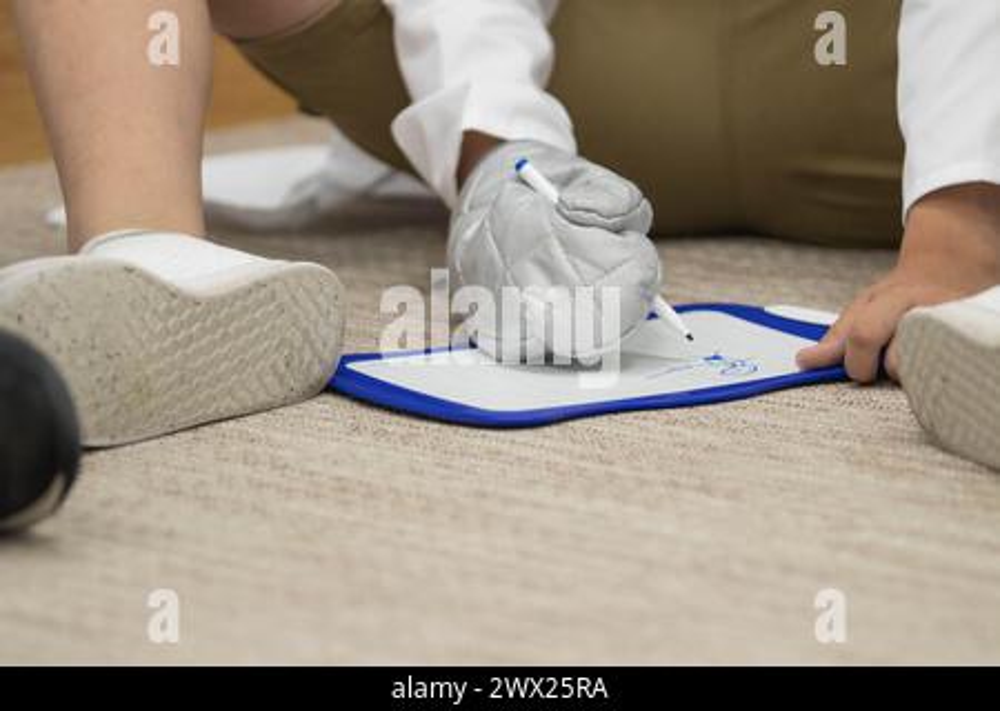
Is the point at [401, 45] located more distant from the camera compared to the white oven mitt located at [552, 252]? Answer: yes
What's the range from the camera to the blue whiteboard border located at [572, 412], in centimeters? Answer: 164.4 centimeters
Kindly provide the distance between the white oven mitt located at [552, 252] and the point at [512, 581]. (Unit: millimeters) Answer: 362 millimeters
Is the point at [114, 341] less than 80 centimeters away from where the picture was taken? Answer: no
